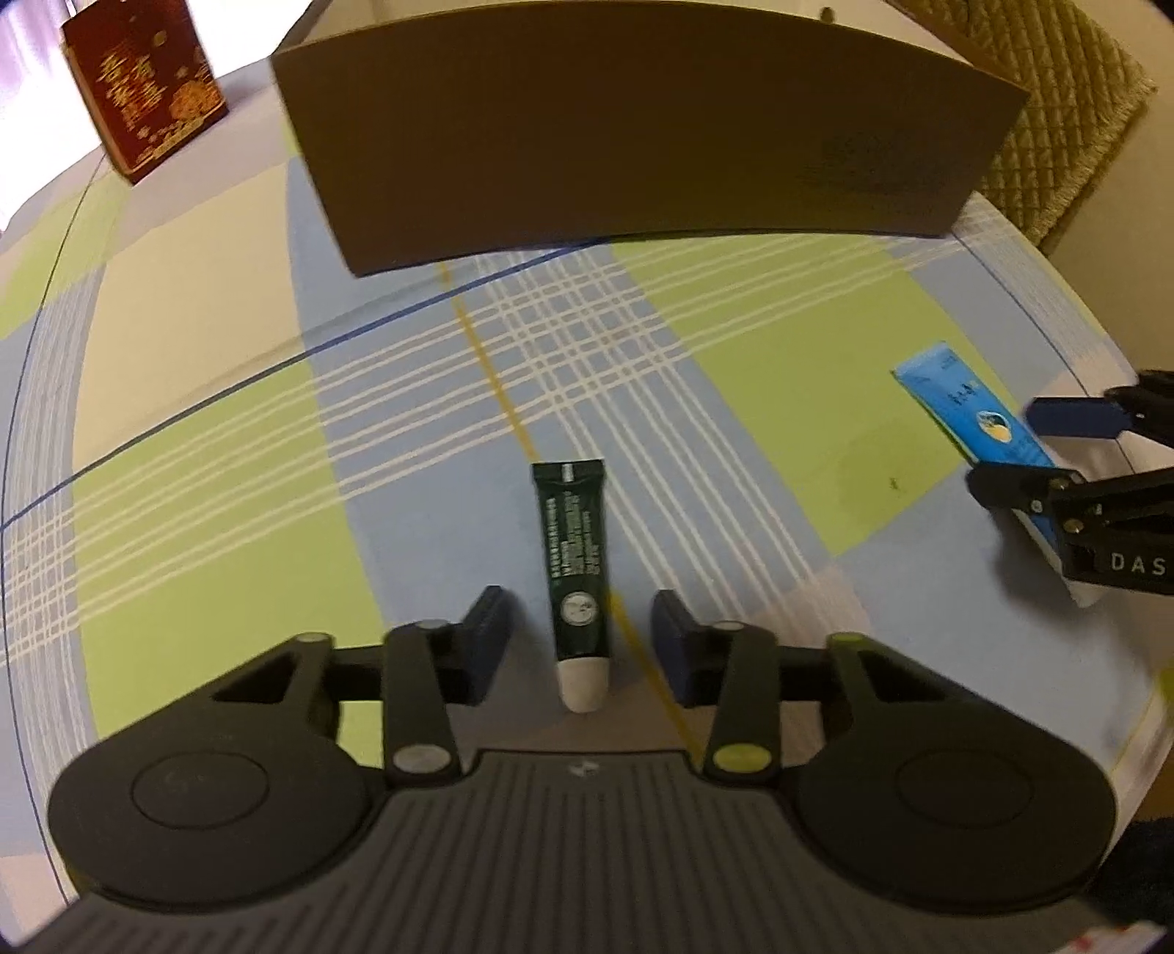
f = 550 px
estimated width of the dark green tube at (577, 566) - 1.7cm
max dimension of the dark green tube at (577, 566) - 7.3cm
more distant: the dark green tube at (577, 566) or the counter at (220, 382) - the counter
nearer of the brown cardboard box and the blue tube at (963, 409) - the brown cardboard box
